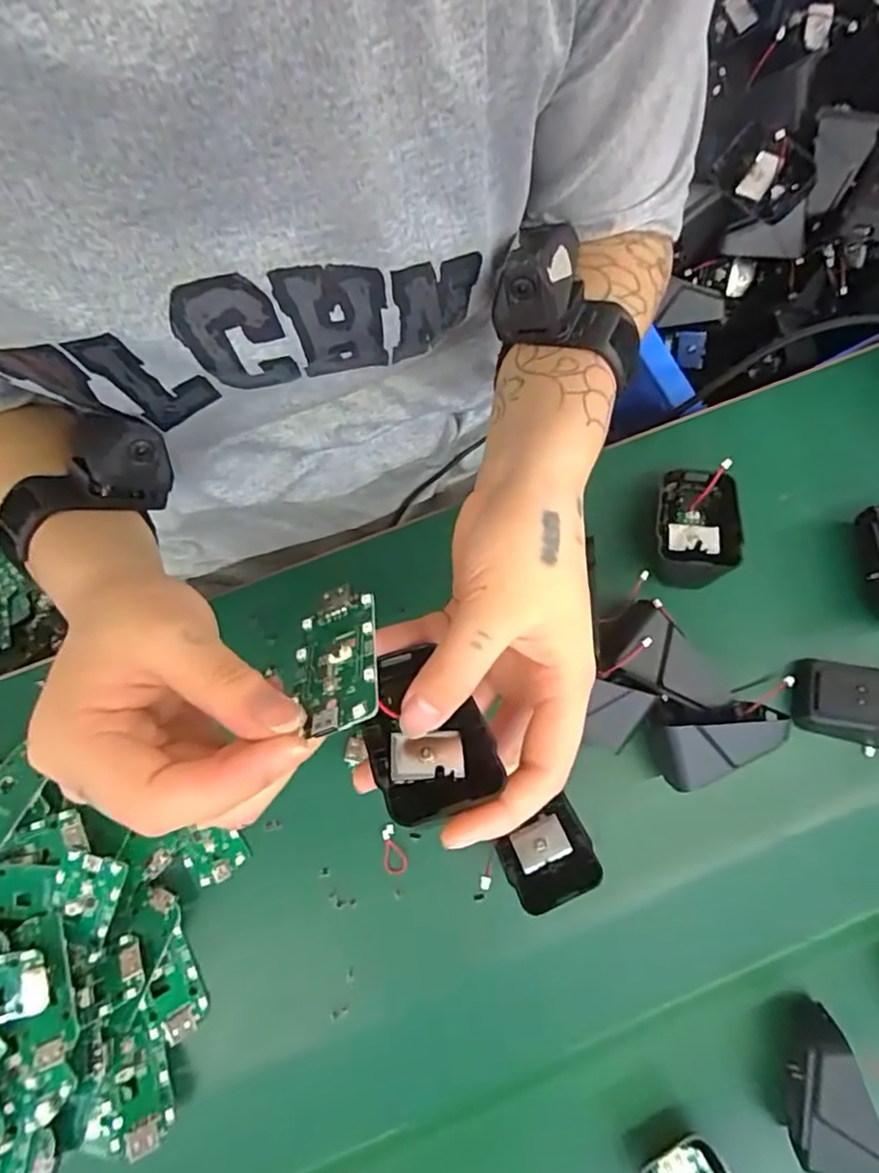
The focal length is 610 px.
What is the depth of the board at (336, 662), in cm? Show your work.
Endpoints: (332, 591), (337, 732)
True size ≈ 4.8 cm
Apparent size = √((337 - 332)² + (732 - 591)²) = 141 px
Distance = focal length × true size / apparent size = 610 × 4.8 / 141 = 20.8 cm
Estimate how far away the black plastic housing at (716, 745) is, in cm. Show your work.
Endpoints: (642, 733), (788, 737)
True size ≈ 7.8 cm
Apparent size = √((788 - 642)² + (737 - 733)²) = 146 px
Distance = focal length × true size / apparent size = 610 × 7.8 / 146 = 32.6 cm
